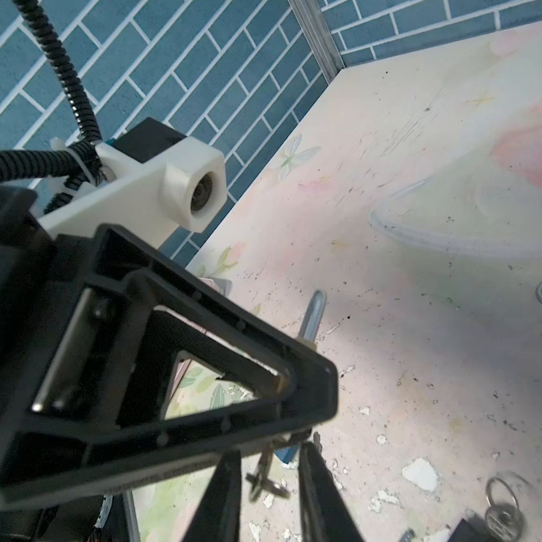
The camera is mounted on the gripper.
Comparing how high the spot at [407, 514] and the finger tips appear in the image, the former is lower.
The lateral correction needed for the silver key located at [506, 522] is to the right.
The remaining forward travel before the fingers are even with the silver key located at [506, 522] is 3.4cm.
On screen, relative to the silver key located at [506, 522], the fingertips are higher.
